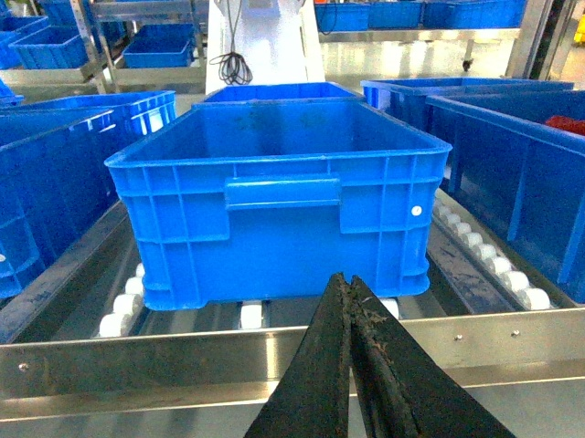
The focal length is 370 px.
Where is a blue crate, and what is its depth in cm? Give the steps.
Pixel: (267, 196)
Edge pixels: (128, 210), (435, 191)
Span in pixels = √((435 - 128)² + (210 - 191)²) = 308 px
Actual span ≈ 29.2 cm
Depth = focal length × actual span / span in pixels = 370 × 29.2 / 308 = 35.1 cm
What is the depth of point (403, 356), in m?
0.070
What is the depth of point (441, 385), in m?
0.063
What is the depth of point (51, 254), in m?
0.479
